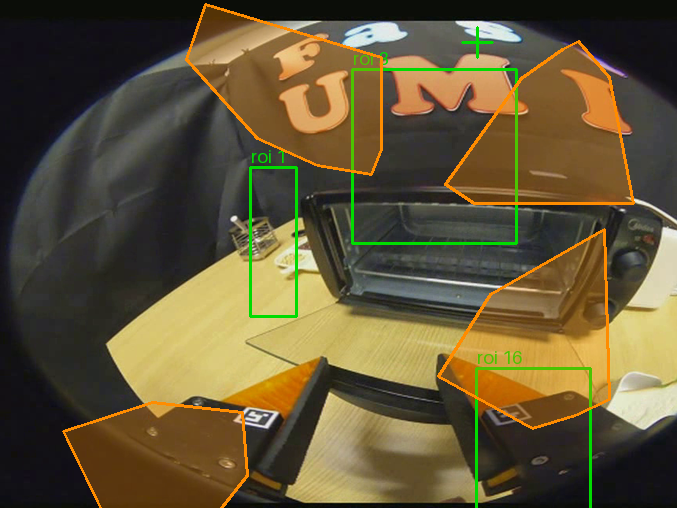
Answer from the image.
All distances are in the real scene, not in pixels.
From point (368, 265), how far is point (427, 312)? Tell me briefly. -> The distance from point (368, 265) to point (427, 312) is 11.9 cm.
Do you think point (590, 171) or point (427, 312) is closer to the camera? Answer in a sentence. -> The nearer to the camera, of point (590, 171) and point (427, 312), is point (427, 312).
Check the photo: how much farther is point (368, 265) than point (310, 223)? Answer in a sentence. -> The depth of point (368, 265) exceeds that of point (310, 223) by 7.0 cm.
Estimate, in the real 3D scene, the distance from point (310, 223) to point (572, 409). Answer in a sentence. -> The segment joining point (310, 223) and point (572, 409) has a length of 30.0 cm.
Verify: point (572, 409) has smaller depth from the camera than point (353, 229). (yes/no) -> yes
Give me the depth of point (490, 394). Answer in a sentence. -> From the viewpoint of this photo, point (490, 394) is 7.8 cm away.
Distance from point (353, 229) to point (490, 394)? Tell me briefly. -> Straight-line distance, point (490, 394) to point (353, 229): 28.1 cm.
